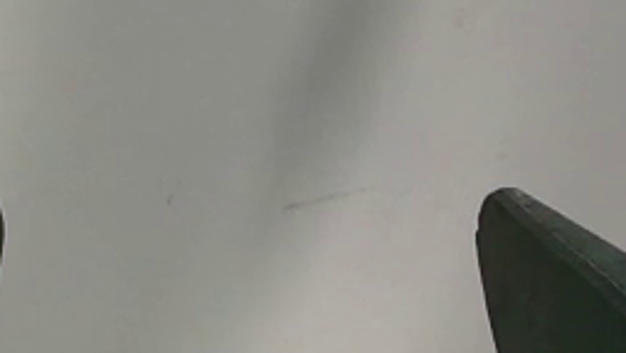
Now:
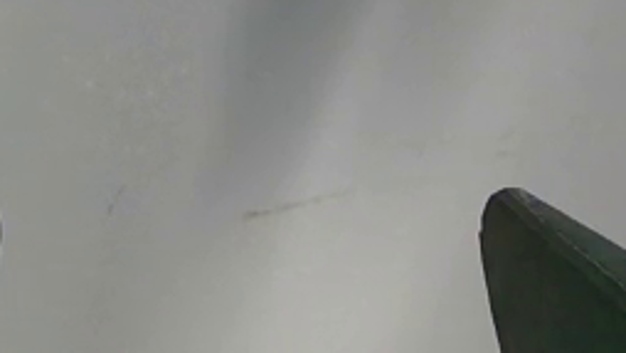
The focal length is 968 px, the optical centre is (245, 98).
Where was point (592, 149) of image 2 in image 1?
[576, 156]
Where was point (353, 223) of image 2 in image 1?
[374, 216]
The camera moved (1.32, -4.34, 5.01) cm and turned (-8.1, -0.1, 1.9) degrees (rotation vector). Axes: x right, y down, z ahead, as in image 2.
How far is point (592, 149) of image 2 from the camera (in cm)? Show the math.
Match in image 1: (576, 156)
Lens distortion: small
Without the rotation = (576, 156) rotated by (8.1, 0.1, -1.9) degrees = (578, 8)
Shift in y = 8 - 149 = -141 px
Pixels from centre = 8 - 98 = -90 px
Depth = (focal length × move down - pixels from centre × move ahead) / shift = (968 × (-4.34) - (-90) × 5.01) / (-141) = (-4201.12 - (-450.9)) / (-141) = -3750.22 / (-141) = 26.6 cm
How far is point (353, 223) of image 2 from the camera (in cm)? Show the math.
Match in image 1: (374, 216)
Lens distortion: small
Without the rotation = (374, 216) rotated by (8.1, 0.1, -1.9) degrees = (376, 74)
Shift in y = 74 - 223 = -149 px
Pixels from centre = 74 - 98 = -24 px
Depth = (focal length × move down - pixels from centre × move ahead) / shift = (968 × (-4.34) - (-24) × 5.01) / (-149) = (-4201.12 - (-120.24)) / (-149) = -4080.88 / (-149) = 27.4 cm
